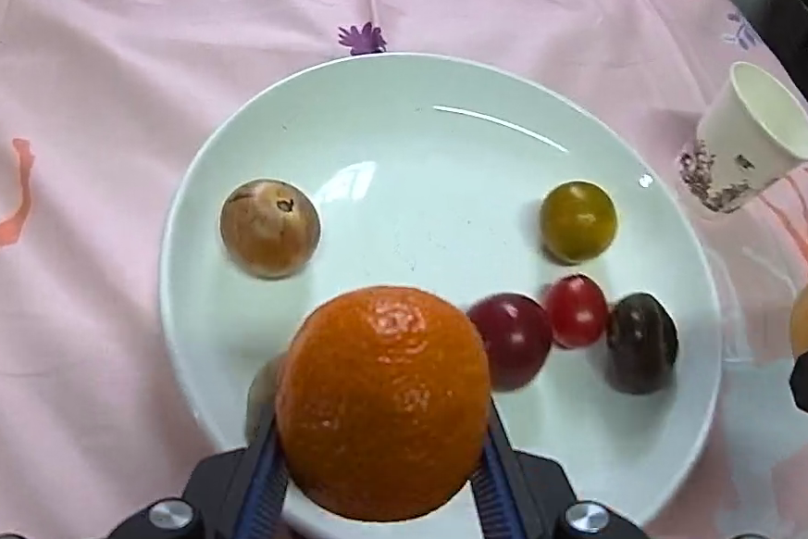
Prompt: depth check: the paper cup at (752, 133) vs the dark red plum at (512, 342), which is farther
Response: The paper cup

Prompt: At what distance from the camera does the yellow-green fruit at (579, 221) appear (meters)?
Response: 0.250 meters

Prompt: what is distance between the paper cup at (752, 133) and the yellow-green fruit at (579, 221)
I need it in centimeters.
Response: 12.0 centimeters

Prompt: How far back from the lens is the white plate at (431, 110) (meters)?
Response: 0.294 meters

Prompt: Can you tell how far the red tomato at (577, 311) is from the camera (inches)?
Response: 9.1 inches

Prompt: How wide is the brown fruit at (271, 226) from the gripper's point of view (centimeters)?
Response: 4.1 centimeters

